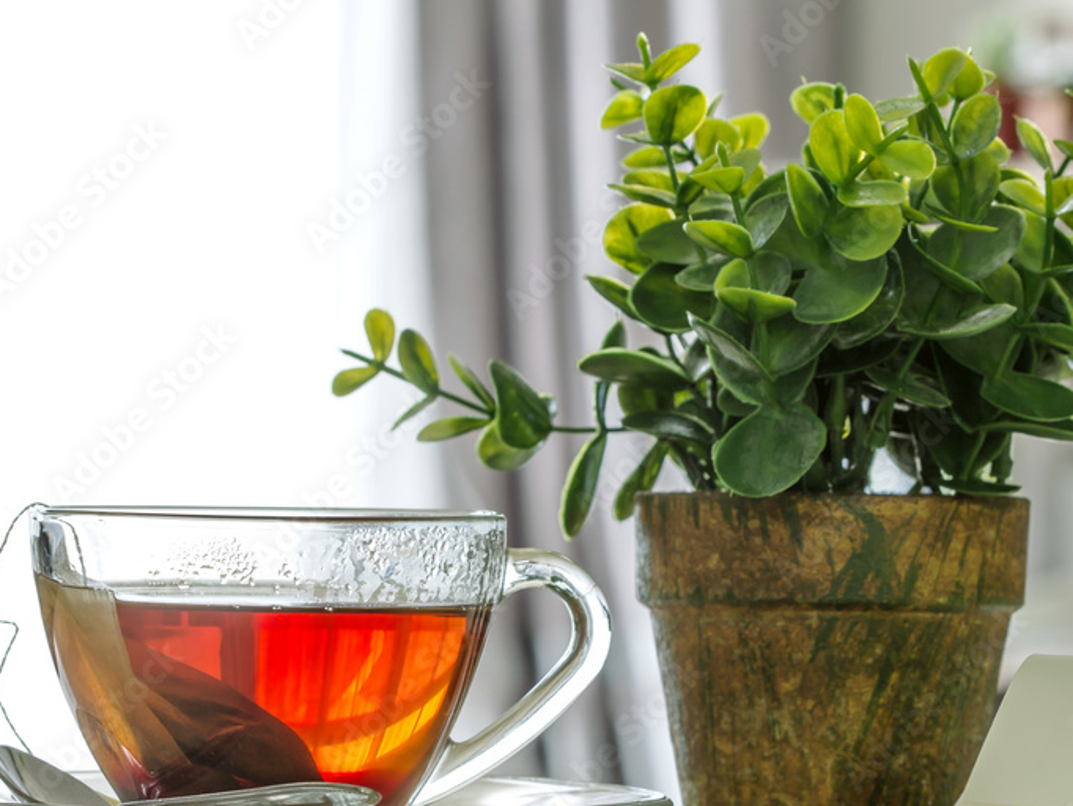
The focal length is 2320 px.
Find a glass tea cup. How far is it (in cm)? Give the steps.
Position in the image: (294, 644)
Opposite edges: (49, 635), (601, 654)
Apparent size = √((601 - 49)² + (654 - 635)²) = 552 px
Actual size ≈ 10.1 cm
Distance from the camera = focal length × actual size / apparent size = 2320 × 10.1 / 552 = 42.4 cm
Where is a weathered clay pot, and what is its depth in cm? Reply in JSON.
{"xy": [826, 669], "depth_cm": 46.5}
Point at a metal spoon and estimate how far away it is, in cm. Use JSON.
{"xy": [81, 792], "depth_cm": 43.6}
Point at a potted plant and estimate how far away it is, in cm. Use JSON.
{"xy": [804, 422], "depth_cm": 45.1}
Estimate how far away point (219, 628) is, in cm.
41.8
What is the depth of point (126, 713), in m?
0.427
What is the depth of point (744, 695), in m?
0.470
